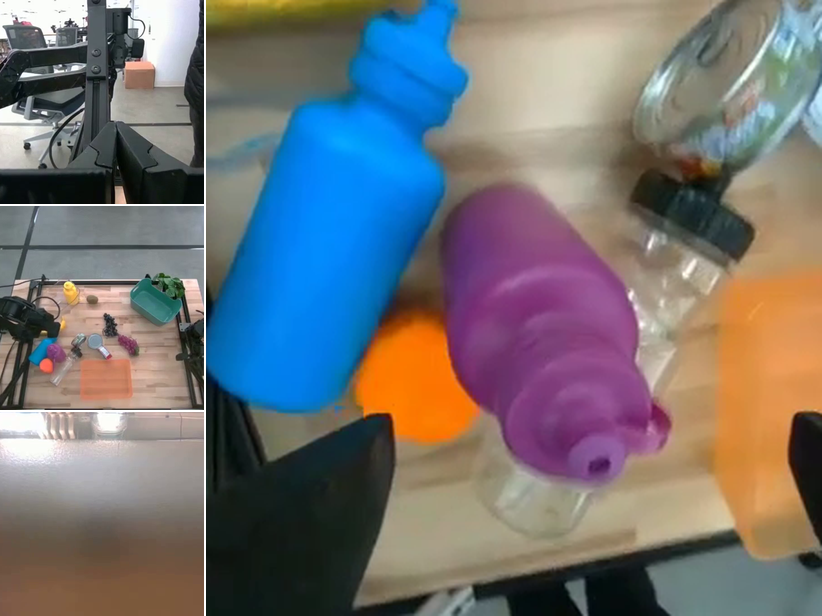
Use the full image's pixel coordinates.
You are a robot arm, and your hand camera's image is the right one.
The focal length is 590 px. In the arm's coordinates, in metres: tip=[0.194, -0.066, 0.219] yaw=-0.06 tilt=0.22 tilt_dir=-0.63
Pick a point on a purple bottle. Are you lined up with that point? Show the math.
Purple bottle: pixel (547, 354)
Where the gripper would land: (482, 174)
Error right in the picture: about 0.003 m
Error up in the picture: about -0.018 m
Picture right, in the arm's axes = (cos(yaw), sin(yaw)) = (cos(-0.06), sin(-0.06)) = (0.998, -0.060)
Picture up, in the arm's axes = (-sin(yaw), cos(yaw)) = (0.060, 0.998)
Move = error right * picture right + error up * picture up = 0.003 * (0.998, -0.060) + (-0.018) * (0.060, 0.998) = (0.002, -0.018) m
New position = tip + move = (0.194, -0.066) + (0.002, -0.018) = (0.196, -0.084) m
Length of the move = sqrt(0.002^2 + (-0.018)^2) = 0.018 m
Lined up (within 0.02 m)? 0.018 < 0.02, so yes
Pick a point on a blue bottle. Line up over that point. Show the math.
Blue bottle: pixel (320, 236)
Where the gripper would land: (482, 174)
Error right in the picture: about -0.075 m
Error up in the picture: about -0.009 m
Picture right, in the arm's axes = (cos(yaw), sin(yaw)) = (cos(-0.06), sin(-0.06)) = (0.998, -0.060)
Picture up, in the arm's axes = (-sin(yaw), cos(yaw)) = (0.060, 0.998)
Move = error right * picture right + error up * picture up = -0.075 * (0.998, -0.060) + (-0.009) * (0.060, 0.998) = (-0.075, -0.004) m
New position = tip + move = (0.194, -0.066) + (-0.075, -0.004) = (0.119, -0.070) m
Length of the move = sqrt((-0.075)^2 + (-0.004)^2) = 0.075 m
Lined up to begin with (within 0.02 m)? 0.075 >= 0.02, so no
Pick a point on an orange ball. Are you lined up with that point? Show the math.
Orange ball: pixel (411, 377)
Where the gripper would land: (482, 174)
Error right in the picture: about -0.046 m
Error up in the picture: about -0.091 m
Picture right, in the arm's axes = (cos(yaw), sin(yaw)) = (cos(-0.06), sin(-0.06)) = (0.998, -0.060)
Picture up, in the arm's axes = (-sin(yaw), cos(yaw)) = (0.060, 0.998)
Move = error right * picture right + error up * picture up = -0.046 * (0.998, -0.060) + (-0.091) * (0.060, 0.998) = (-0.051, -0.088) m
New position = tip + move = (0.194, -0.066) + (-0.051, -0.088) = (0.143, -0.154) m
Length of the move = sqrt((-0.051)^2 + (-0.088)^2) = 0.102 m
Lined up (within 0.02 m)? 0.102 >= 0.02, so no
